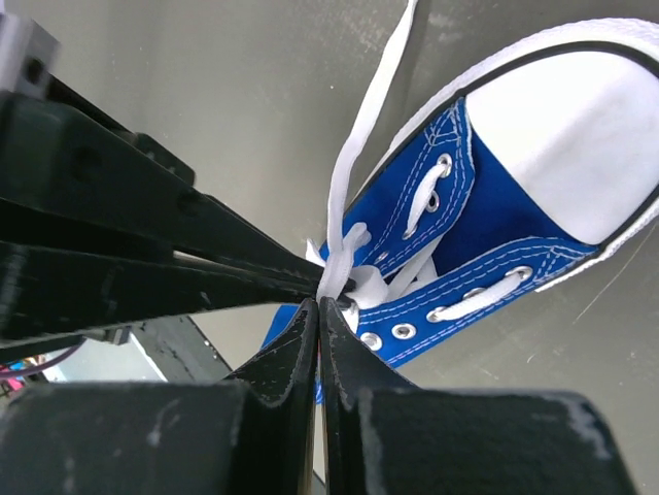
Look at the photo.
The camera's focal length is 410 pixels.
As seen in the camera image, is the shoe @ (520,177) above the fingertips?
Yes.
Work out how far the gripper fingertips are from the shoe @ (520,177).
Approximately 8.4 cm.
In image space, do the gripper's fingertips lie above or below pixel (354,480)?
Above.
